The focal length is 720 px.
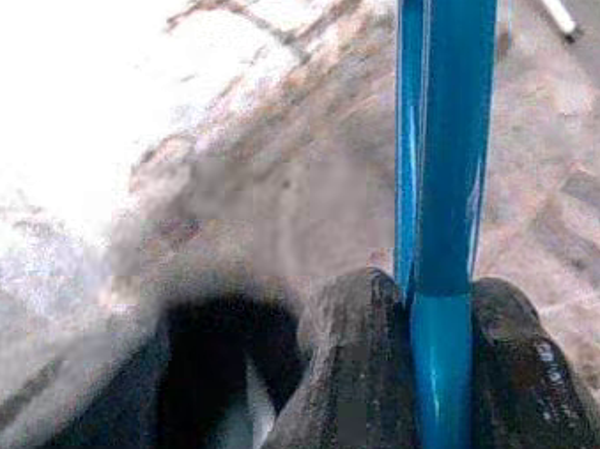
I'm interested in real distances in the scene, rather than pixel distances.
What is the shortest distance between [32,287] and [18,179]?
0.463 ft

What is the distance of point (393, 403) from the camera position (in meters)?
0.069

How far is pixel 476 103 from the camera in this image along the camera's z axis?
2.85 inches

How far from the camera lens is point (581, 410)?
6.5cm

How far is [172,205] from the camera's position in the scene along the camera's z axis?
3.134 ft

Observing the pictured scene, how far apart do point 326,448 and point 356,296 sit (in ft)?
0.090

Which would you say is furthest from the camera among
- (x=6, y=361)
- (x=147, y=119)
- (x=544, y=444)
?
(x=147, y=119)

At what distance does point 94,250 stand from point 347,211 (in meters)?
0.347

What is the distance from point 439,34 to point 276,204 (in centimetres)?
93.3

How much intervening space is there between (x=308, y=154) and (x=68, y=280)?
37.8 cm

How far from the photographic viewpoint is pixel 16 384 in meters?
0.800

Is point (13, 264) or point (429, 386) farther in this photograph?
point (13, 264)

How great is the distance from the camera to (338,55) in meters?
1.160

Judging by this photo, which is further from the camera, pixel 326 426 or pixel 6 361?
pixel 6 361

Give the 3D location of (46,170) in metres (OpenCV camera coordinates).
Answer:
(-0.308, -0.063, 0.927)

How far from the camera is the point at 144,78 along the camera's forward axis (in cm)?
102.8

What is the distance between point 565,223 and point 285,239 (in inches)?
19.20

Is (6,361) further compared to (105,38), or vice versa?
(105,38)

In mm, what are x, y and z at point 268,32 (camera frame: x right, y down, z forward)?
(-46, -287, 1133)

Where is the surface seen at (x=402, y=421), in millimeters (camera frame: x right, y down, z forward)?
(10, 19, 66)

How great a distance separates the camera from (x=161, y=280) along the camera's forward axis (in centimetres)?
90.5

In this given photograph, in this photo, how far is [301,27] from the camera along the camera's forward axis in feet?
3.810

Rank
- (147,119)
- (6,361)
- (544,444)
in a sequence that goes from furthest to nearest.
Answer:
(147,119) → (6,361) → (544,444)
